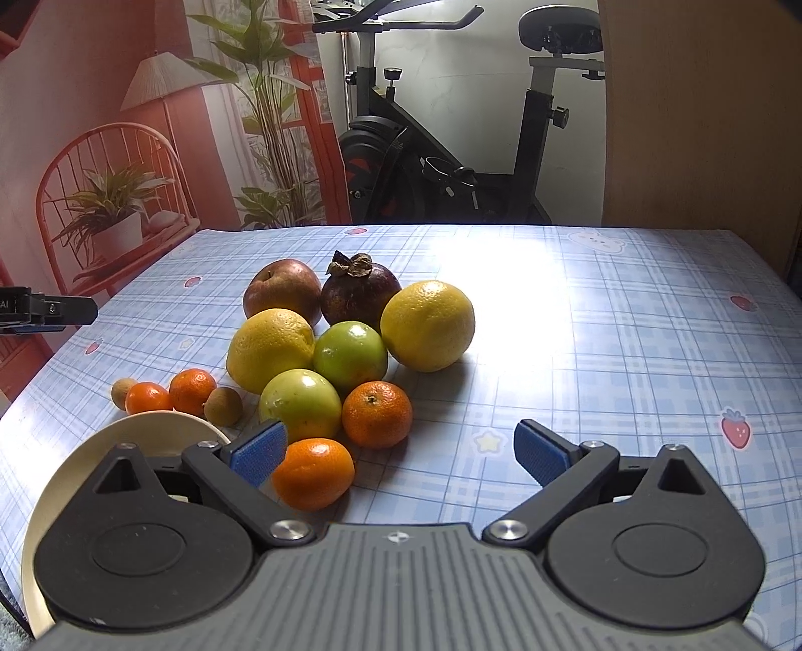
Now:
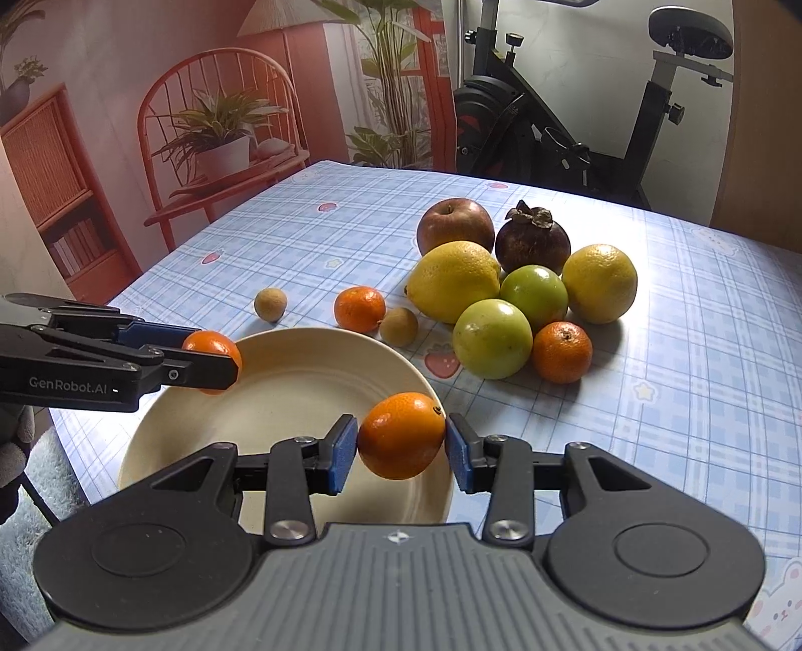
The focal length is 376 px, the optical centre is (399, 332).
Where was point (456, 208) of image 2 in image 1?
[274, 273]
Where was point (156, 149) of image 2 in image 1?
[55, 234]
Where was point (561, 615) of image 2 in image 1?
on the gripper
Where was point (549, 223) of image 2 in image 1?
[367, 270]
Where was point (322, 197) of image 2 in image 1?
[190, 271]
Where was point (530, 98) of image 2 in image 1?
[413, 131]
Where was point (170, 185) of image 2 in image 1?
[72, 269]
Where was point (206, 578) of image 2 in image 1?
on the gripper
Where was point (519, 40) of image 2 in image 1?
[397, 73]
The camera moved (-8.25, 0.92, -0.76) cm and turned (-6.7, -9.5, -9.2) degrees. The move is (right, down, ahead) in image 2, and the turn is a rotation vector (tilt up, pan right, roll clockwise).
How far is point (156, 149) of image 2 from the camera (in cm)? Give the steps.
Same point in image 1: (55, 234)
Lens distortion: too large to triangulate
Depth ≈ 66.0 cm
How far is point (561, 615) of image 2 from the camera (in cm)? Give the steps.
Same point in image 1: it moves with the camera, so can't triangulate
Depth ≈ 3.6 cm
